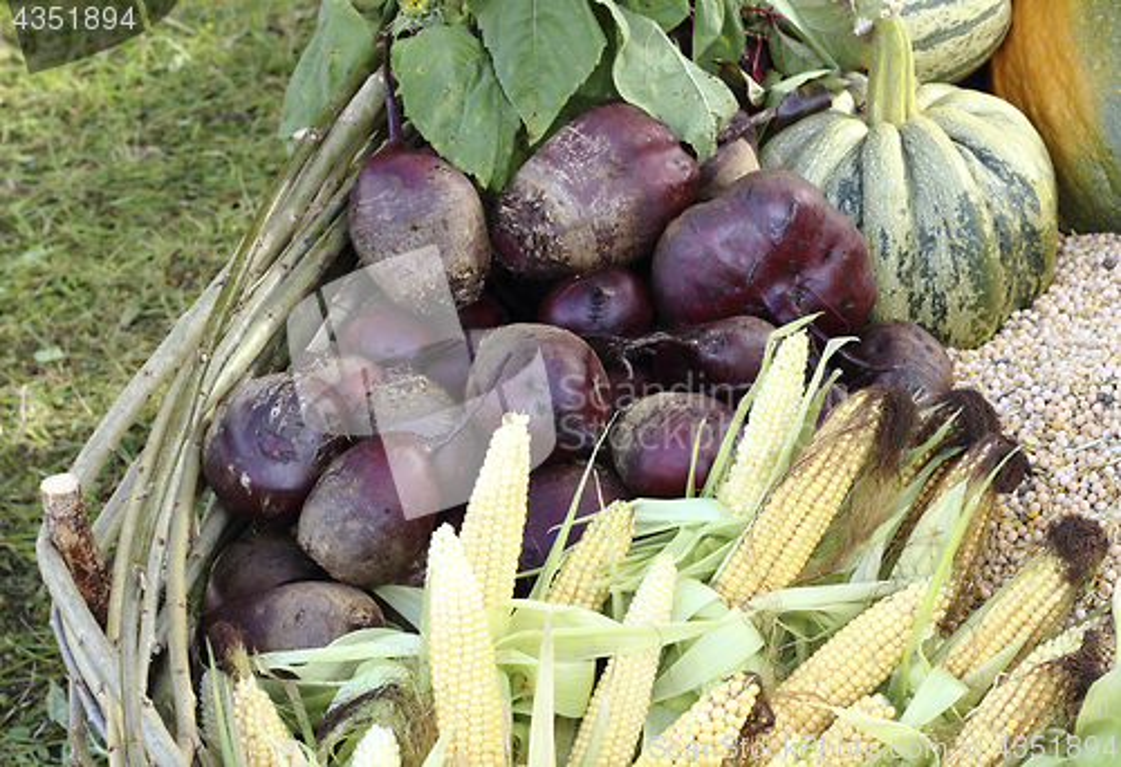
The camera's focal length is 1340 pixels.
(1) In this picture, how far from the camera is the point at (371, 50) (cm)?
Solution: ~103.0 centimetres
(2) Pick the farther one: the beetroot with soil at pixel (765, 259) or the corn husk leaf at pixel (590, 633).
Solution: the beetroot with soil
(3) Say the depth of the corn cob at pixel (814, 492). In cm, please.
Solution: ~77.8 centimetres
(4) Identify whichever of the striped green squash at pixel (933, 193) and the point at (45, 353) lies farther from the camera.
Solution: the point at (45, 353)
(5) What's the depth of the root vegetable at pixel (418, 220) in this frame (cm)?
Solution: ~91.7 centimetres
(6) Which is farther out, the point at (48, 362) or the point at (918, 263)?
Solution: the point at (48, 362)
